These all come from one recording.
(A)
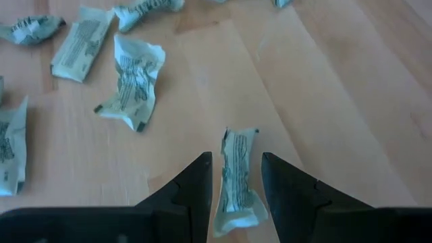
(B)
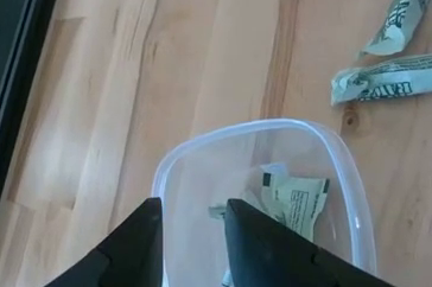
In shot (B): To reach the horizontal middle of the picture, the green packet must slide left.
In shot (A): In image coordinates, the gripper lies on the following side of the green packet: right.
